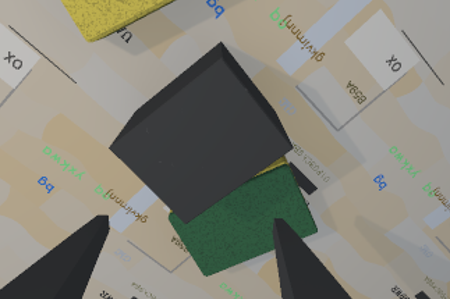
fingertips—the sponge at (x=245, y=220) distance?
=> 5.7in
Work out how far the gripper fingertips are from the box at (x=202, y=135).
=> 2.9in
